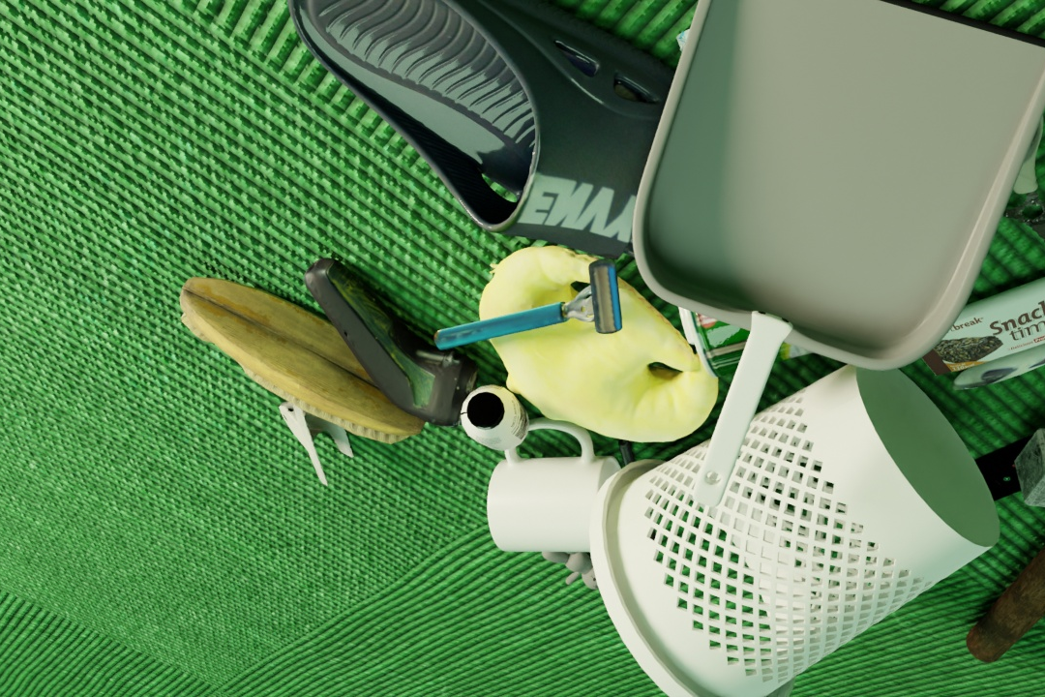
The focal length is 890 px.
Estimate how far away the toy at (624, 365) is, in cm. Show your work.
Edges: (492, 266), (704, 423)
True size across the line of sight ≈ 17.2 cm
Size in the image = √((704 - 492)² + (423 - 266)²) = 264 px
Distance = focal length × true size / size in the image = 890 × 17.2 / 264 = 58.0 cm
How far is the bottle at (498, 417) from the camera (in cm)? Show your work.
Edges: (460, 417), (528, 417)
True size across the line of sight ≈ 4.8 cm
Size in the image = 528 - 460 = 68 px
Distance = focal length × true size / size in the image = 890 × 4.8 / 68 = 62.8 cm
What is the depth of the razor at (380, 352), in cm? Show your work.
Edges: (304, 277), (466, 397)
True size across the line of sight ≈ 14.2 cm
Size in the image = √((466 - 304)² + (397 - 277)²) = 202 px
Distance = focal length × true size / size in the image = 890 × 14.2 / 202 = 62.6 cm
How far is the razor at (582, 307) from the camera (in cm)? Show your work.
Edges: (434, 334), (621, 316)
True size across the line of sight ≈ 11.3 cm
Size in the image = √((621 - 434)² + (334 - 316)²) = 188 px
Distance = focal length × true size / size in the image = 890 × 11.3 / 188 = 53.5 cm
